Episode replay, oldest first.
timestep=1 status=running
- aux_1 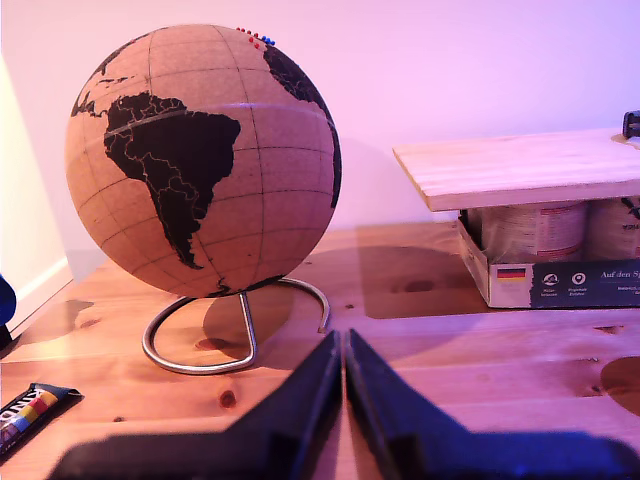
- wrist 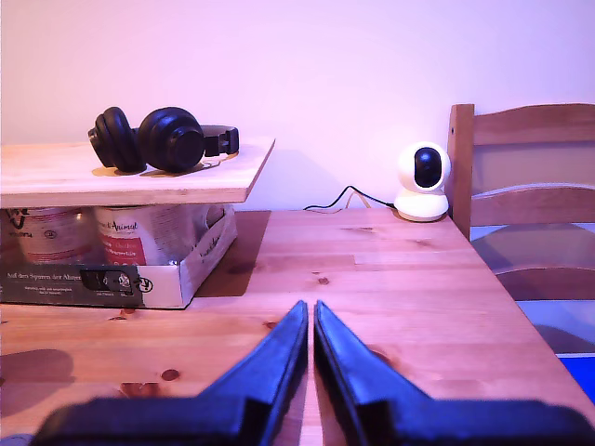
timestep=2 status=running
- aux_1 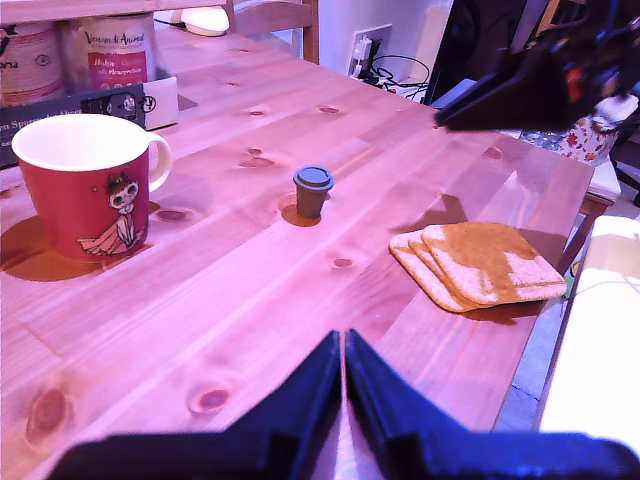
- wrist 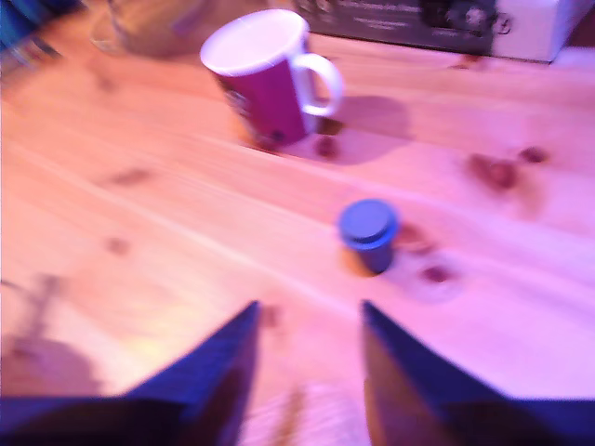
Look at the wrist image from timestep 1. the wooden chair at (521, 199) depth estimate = 757 mm.
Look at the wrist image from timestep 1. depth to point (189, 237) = 506 mm.
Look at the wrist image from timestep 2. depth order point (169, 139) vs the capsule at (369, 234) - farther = Point (169, 139).
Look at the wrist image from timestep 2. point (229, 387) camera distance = 95 mm.
